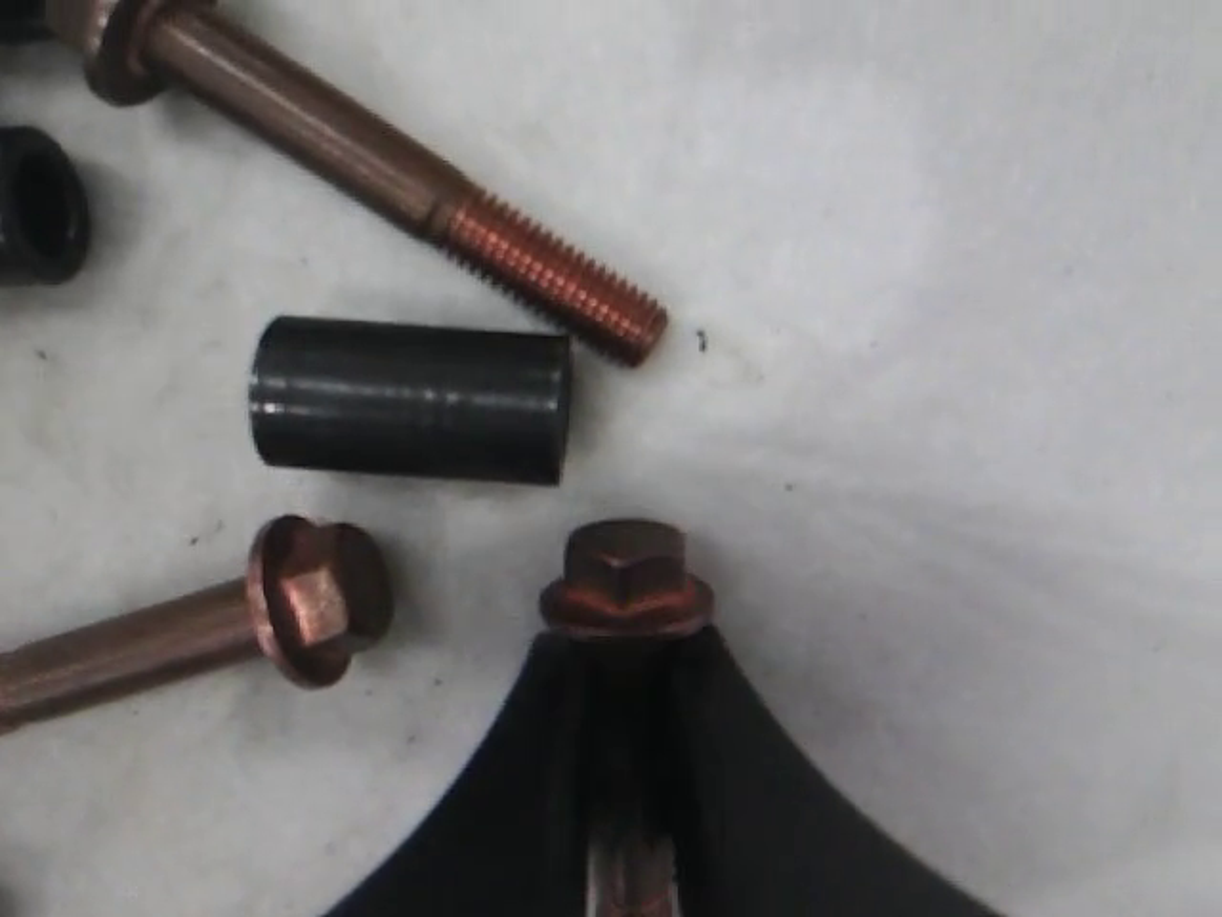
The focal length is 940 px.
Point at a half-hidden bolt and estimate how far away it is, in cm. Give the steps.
Position in the image: (629, 575)
Opposite edges: (560, 577), (697, 577)
Span in the image = 697 - 560 = 137 px
True span ≈ 1.6 cm
Distance from the camera = focal length * true span / span in the image = 940 * 1.6 / 137 = 11.0 cm
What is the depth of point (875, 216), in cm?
10.9
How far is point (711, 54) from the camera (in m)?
0.106
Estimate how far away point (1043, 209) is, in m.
0.108
